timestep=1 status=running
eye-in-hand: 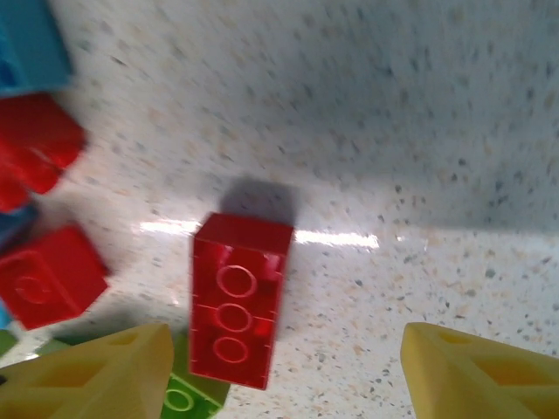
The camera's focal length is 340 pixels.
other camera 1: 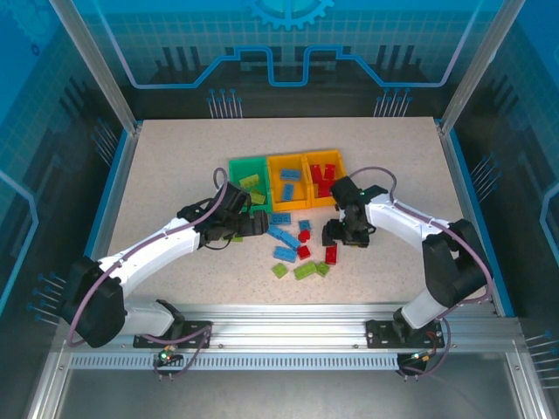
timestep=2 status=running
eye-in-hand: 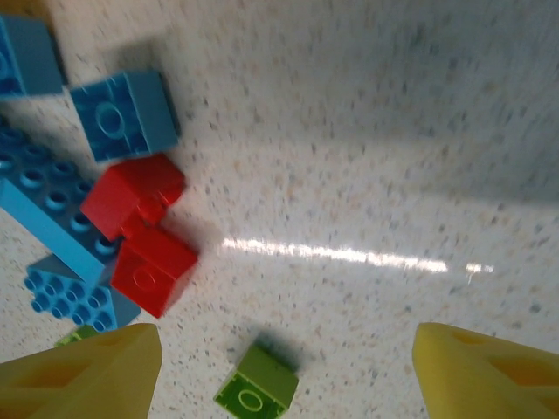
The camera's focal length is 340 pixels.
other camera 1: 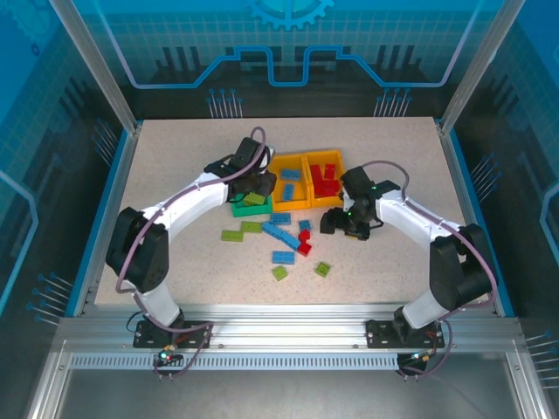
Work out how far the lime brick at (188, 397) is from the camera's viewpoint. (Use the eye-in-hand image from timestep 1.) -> 0.144 m.
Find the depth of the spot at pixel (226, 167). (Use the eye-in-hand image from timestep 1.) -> 0.122 m.
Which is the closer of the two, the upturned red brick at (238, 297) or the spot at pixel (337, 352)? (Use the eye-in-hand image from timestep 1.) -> The upturned red brick at (238, 297).
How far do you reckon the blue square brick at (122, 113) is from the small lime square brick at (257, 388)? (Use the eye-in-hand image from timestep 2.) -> 0.140 m.
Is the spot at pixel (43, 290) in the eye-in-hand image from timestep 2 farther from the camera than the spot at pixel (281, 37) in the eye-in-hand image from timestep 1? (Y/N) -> Y.
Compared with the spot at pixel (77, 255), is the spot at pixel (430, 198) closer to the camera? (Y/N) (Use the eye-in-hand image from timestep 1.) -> Y.
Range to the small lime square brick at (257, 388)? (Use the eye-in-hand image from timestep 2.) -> 0.168 m.
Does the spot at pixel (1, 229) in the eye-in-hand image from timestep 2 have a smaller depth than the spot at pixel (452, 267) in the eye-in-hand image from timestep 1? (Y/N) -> N.
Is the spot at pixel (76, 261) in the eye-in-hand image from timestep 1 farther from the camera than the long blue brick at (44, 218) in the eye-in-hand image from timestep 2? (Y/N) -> N.
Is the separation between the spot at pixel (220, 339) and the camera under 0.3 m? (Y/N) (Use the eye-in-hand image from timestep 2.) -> Y.
